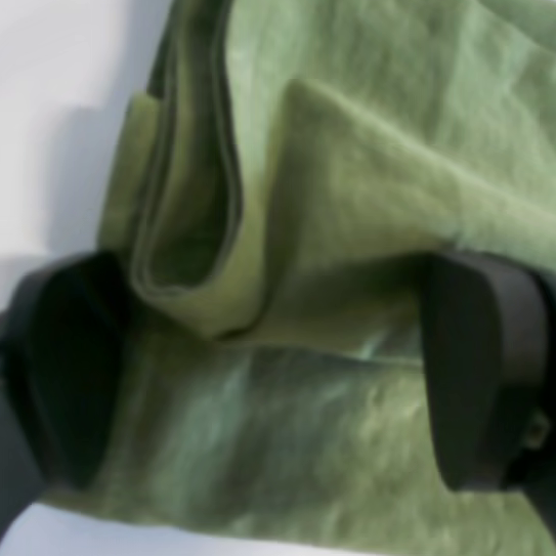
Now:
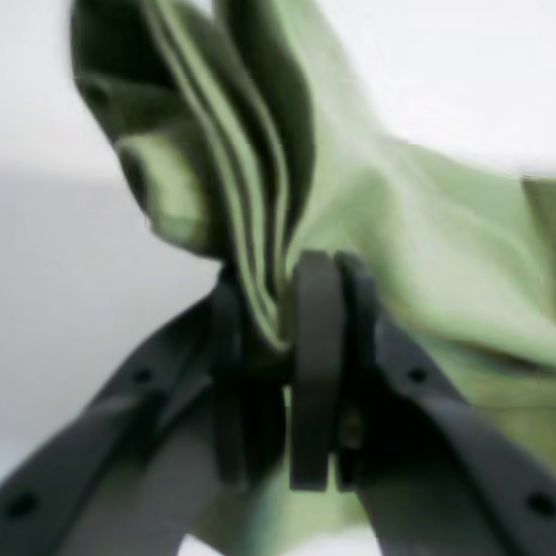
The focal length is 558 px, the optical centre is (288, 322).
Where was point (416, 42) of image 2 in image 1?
out of view
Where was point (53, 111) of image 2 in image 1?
out of view
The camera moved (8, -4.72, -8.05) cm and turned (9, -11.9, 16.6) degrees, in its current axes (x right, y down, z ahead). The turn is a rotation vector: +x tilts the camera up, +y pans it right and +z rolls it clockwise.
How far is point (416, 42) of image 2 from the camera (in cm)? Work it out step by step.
In image 1: out of view, so can't triangulate
Depth by eye ≈ 25.8 cm
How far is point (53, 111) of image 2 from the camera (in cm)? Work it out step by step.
In image 1: out of view, so can't triangulate
Depth by eye ≈ 26.7 cm
